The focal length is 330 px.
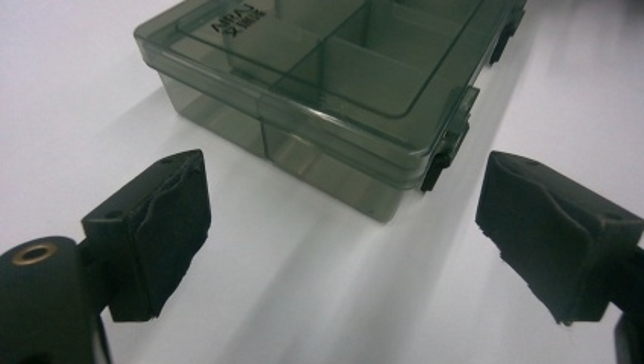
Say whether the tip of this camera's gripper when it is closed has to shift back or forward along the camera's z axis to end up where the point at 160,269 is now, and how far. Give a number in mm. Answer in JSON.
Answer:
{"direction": "back", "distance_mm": 39}

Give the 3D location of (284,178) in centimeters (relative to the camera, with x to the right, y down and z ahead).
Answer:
(-1.8, -0.2, 15.6)

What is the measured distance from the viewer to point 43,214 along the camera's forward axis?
0.140 m

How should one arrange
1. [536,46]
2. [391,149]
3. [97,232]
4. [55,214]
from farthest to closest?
[536,46] → [55,214] → [391,149] → [97,232]

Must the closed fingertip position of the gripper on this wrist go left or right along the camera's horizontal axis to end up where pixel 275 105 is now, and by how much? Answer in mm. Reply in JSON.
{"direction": "left", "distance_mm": 27}

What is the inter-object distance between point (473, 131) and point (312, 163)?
98mm

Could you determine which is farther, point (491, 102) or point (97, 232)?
point (491, 102)

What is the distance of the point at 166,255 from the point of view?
0.075 m

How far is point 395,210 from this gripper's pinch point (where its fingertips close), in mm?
31

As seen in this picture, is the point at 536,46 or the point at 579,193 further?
the point at 536,46

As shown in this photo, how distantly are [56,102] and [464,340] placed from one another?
22.9 cm

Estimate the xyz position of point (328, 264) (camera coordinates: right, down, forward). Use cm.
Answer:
(0.3, 3.3, 13.2)

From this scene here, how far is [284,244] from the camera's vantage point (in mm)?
136

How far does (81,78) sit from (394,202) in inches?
7.62

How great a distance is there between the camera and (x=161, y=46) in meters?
0.139

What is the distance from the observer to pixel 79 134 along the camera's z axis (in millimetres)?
167

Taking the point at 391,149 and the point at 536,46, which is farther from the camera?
the point at 536,46

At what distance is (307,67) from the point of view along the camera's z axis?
0.472 ft

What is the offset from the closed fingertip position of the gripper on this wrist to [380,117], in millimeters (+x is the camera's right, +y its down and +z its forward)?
(10, -24, 1)

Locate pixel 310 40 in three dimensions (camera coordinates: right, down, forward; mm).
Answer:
(-5, -66, 152)

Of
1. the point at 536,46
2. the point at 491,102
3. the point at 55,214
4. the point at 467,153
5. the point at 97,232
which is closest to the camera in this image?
the point at 97,232

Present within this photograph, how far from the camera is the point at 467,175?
0.162 m

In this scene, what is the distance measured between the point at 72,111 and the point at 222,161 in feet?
0.301

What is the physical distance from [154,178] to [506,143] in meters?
0.170

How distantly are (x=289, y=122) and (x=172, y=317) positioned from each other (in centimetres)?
8.3

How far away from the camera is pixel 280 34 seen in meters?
0.151

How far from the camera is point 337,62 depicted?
5.89 inches
